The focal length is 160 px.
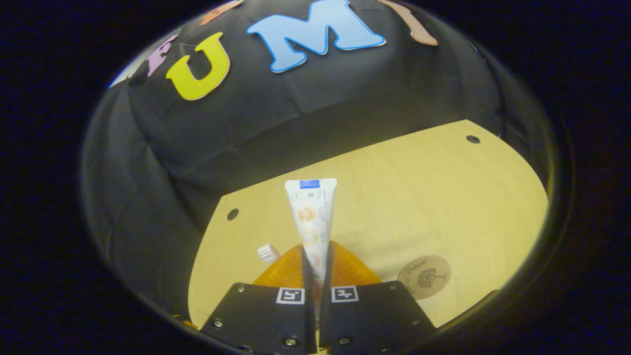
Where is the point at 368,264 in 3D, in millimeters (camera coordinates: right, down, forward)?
(89, 161, 230)

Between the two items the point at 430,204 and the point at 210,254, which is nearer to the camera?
the point at 430,204

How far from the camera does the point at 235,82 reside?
13.56 inches

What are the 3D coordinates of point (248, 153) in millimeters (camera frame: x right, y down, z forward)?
(-241, -114, 523)

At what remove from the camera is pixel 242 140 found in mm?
486

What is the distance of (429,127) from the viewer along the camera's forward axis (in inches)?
17.98

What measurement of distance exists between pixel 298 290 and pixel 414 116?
1.967ft

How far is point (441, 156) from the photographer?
34.6cm

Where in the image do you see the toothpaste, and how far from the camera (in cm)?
[311,222], 11.9 cm

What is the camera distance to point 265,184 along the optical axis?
553mm

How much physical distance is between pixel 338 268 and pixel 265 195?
0.443 meters

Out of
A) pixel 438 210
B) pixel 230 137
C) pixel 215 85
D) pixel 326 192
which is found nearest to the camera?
pixel 326 192

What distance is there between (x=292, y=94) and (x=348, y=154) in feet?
0.936

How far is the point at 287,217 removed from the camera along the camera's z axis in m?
0.387

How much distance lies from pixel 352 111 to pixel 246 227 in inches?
19.64

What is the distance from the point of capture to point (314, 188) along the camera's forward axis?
4.45 inches

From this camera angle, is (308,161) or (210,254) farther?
(308,161)

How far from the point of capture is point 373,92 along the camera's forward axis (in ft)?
1.251

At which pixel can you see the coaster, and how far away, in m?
(424, 277), 0.162 m
